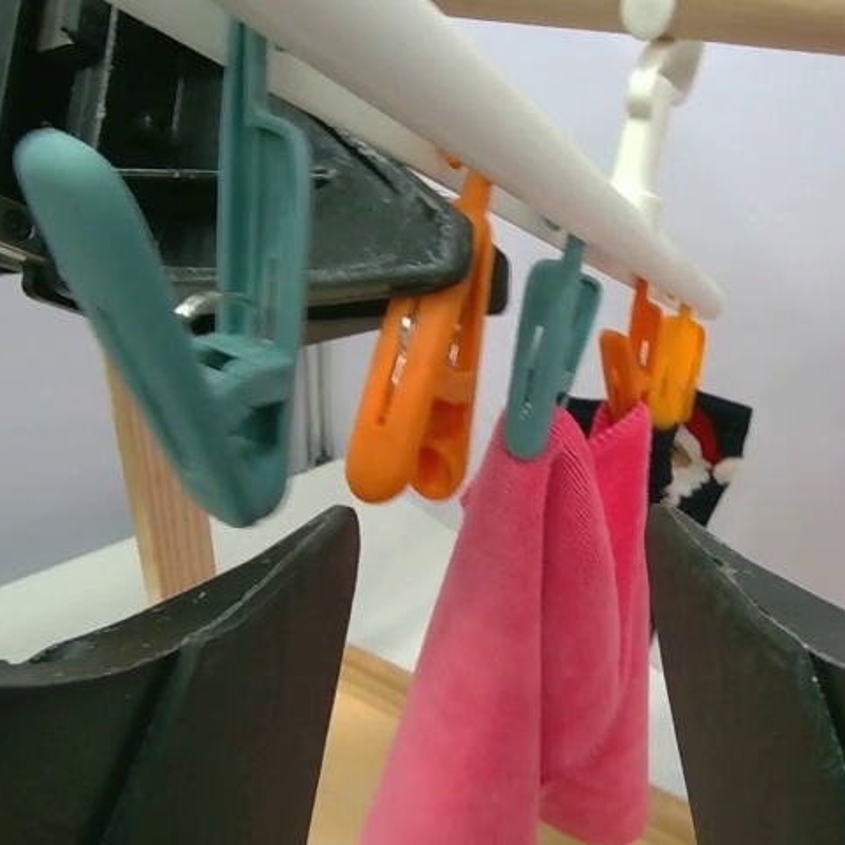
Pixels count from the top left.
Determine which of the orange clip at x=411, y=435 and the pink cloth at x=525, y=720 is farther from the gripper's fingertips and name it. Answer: pink cloth
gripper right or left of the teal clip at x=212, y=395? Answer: right
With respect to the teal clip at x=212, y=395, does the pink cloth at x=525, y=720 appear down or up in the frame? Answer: down
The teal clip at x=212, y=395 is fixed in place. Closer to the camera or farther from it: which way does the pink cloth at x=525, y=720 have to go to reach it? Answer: closer
